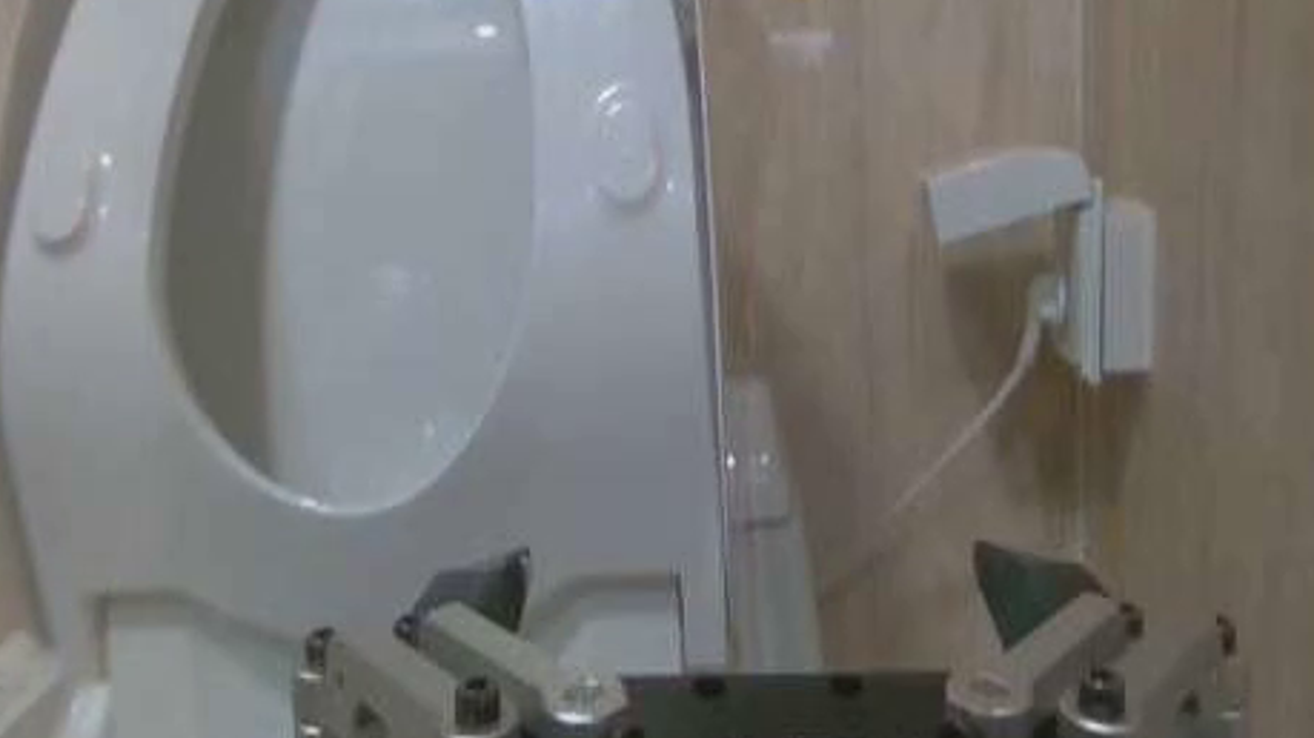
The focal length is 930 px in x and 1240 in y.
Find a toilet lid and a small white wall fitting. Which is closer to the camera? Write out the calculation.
Toilet lid: at (353, 318), depth ≈ 53.7 cm
Small white wall fitting: at (1009, 190), depth ≈ 67.4 cm
Compare the depths: 53.7 < 67.4
Closer: toilet lid
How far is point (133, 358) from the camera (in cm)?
47.2
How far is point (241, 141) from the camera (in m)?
0.530
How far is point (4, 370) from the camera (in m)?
0.480
